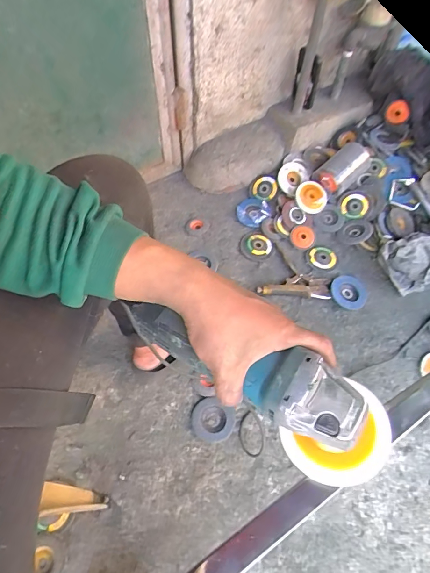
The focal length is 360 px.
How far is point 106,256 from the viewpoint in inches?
11.91

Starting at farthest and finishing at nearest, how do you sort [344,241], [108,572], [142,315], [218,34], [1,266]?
[344,241] → [218,34] → [108,572] → [142,315] → [1,266]

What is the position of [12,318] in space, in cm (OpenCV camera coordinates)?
(-18.2, 2.9, 32.7)

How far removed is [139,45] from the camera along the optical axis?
80.6 centimetres

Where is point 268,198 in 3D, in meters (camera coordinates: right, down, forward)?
(0.160, -0.262, 1.084)

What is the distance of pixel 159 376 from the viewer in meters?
0.837

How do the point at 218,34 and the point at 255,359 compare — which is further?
the point at 218,34

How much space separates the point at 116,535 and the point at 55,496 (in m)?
0.172

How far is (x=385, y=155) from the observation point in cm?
112.1

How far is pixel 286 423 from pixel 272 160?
94.8cm

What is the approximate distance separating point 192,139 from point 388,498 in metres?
1.007

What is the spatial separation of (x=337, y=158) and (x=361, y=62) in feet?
1.128

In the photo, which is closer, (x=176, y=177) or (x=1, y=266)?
(x=1, y=266)

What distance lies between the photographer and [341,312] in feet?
3.086

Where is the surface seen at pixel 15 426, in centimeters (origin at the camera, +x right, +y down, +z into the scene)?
(-16.8, 11.8, 30.7)

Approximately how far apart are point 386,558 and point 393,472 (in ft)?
0.501

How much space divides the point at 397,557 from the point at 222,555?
580 millimetres

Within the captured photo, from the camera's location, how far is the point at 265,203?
1.080 m

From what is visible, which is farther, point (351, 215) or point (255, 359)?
point (351, 215)

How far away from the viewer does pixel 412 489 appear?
29.15 inches

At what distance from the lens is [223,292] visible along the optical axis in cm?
30.4

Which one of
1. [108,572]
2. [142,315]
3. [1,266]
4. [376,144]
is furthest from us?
[376,144]

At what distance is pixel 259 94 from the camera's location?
1.057 metres
